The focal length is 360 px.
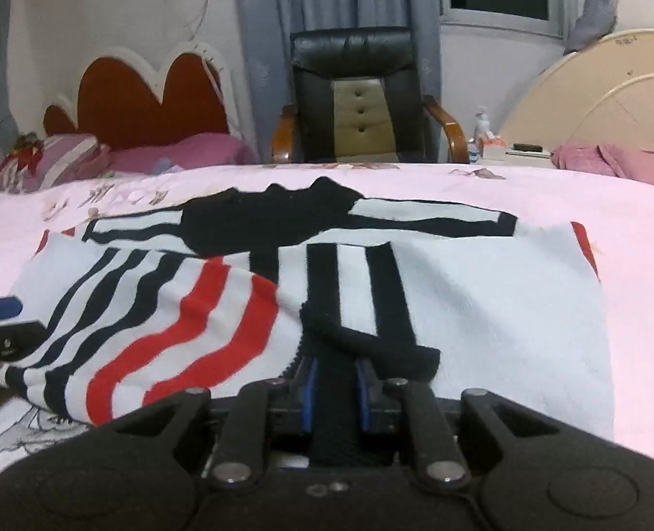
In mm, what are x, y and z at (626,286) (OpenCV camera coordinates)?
(196, 11, 178)

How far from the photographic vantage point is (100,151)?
4.755ft

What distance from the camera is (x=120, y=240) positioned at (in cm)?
29.2

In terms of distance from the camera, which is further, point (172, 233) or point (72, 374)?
point (172, 233)

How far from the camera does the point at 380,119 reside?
46.47 inches

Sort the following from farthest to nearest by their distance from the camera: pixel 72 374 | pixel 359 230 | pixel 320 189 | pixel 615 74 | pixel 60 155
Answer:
pixel 60 155 → pixel 615 74 → pixel 320 189 → pixel 359 230 → pixel 72 374

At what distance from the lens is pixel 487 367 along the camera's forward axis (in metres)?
0.156

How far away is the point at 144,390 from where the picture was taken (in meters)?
0.153

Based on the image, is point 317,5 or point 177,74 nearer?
point 317,5

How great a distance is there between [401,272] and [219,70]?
60.66 inches

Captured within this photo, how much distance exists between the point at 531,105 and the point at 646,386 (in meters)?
1.468

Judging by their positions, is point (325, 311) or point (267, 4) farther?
point (267, 4)

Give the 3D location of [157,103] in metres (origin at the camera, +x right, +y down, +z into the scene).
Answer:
(-0.817, -0.783, 1.489)

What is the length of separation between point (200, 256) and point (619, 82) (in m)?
1.673

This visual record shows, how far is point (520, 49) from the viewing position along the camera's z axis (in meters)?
1.145

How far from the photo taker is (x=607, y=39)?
0.903 m

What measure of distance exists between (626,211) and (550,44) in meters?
1.383

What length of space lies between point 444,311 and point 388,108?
1142 millimetres

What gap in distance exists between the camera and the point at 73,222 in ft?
1.166

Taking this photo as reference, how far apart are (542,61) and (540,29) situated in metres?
0.151

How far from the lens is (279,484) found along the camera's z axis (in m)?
0.052

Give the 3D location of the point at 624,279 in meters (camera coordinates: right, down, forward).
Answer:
(0.199, 0.006, 0.183)

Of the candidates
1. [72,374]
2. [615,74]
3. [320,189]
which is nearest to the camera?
[72,374]
